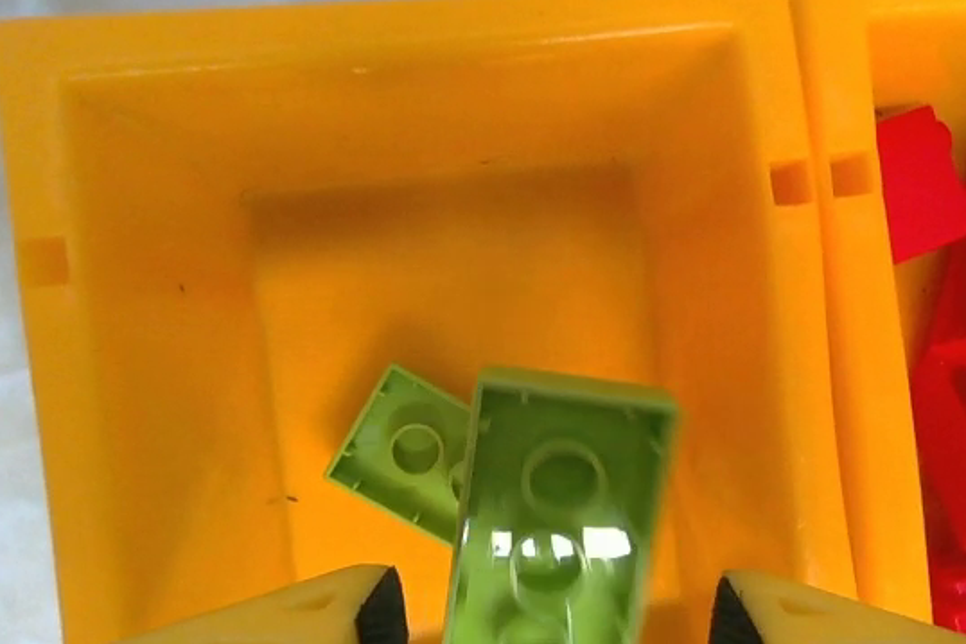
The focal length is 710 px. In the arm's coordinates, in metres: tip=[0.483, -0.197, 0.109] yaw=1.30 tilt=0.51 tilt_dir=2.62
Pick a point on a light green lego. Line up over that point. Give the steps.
Light green lego: at (555, 537)
Going straight down, the gripper lands at: (538, 557)
Gap right in the picture: about 0.002 m
Gap up in the picture: about 0.003 m
Picture right, in the arm's axes = (cos(yaw), sin(yaw)) = (cos(1.30), sin(1.30)) = (0.267, 0.964)
Picture up, in the arm's axes = (-sin(yaw), cos(yaw)) = (-0.964, 0.267)
Move = gap right * picture right + gap up * picture up = 0.002 * (0.267, 0.964) + 0.003 * (-0.964, 0.267) = (-0.002, 0.003) m
Target = tip + move = (0.483, -0.197) + (-0.002, 0.003) = (0.481, -0.194) m
Distance to move = sqrt((-0.002)^2 + 0.003^2) = 0.004 m
Lined up to begin with (within 0.02 m)? 0.004 < 0.02, so yes
